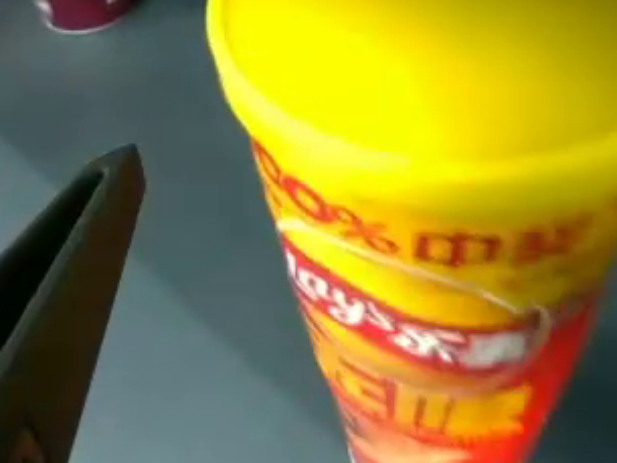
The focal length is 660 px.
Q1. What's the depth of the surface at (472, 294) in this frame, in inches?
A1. Roughly 3.7 in from the viewpoint.

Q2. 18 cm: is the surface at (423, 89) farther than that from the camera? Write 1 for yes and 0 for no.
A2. 0

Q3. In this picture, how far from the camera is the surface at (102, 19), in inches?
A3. It's roughly 16.6 in from the lens.

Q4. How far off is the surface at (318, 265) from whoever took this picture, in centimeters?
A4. Estimated at 10.4 cm.

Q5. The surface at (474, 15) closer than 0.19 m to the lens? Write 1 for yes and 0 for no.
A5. 1

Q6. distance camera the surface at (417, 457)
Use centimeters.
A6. Depth: 16.5 cm.

